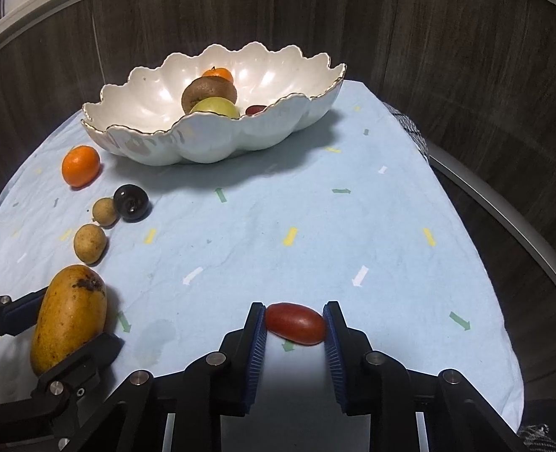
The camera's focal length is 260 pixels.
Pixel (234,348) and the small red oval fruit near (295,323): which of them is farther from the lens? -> the small red oval fruit near (295,323)
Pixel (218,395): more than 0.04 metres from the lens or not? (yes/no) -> yes
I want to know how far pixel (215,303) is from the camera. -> 13.0 centimetres
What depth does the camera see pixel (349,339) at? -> 8.6 centimetres
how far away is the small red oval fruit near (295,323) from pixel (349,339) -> 2.9 centimetres
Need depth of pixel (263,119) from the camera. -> 16.1 centimetres
